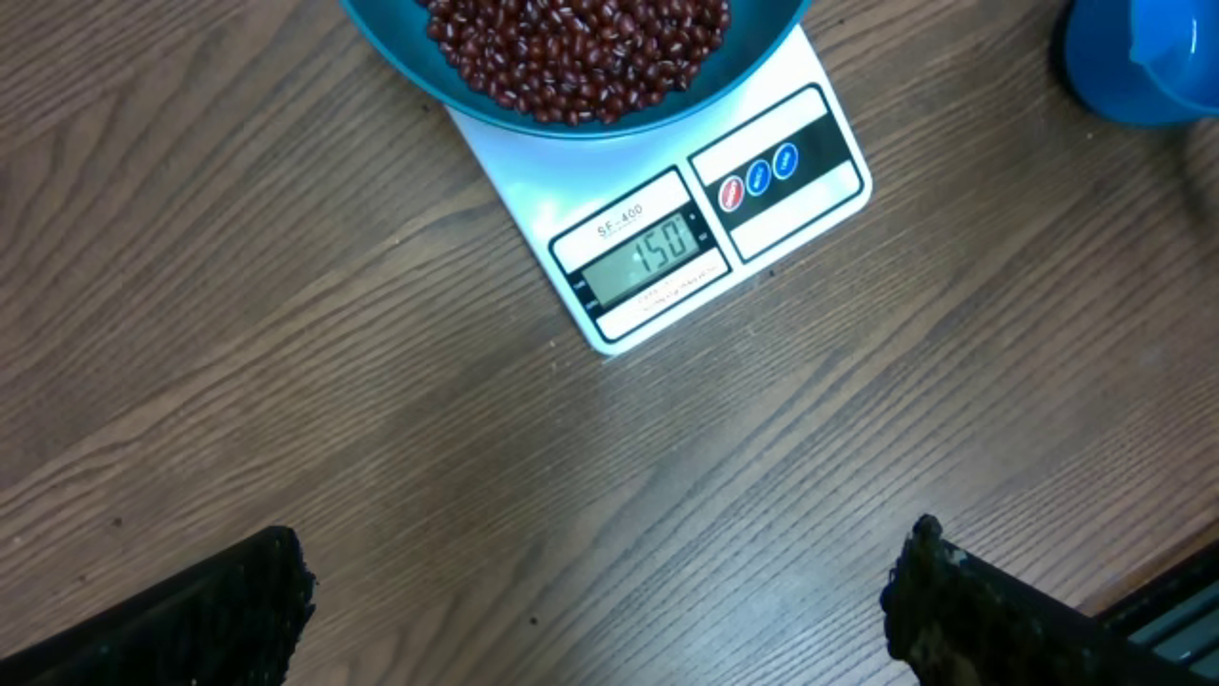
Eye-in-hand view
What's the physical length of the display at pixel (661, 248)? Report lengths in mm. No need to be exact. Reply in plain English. The longest visible dimension of the display at pixel (661, 248) is 52 mm.
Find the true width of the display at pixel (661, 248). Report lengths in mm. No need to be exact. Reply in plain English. From the image, the width of the display at pixel (661, 248) is estimated at 22 mm.
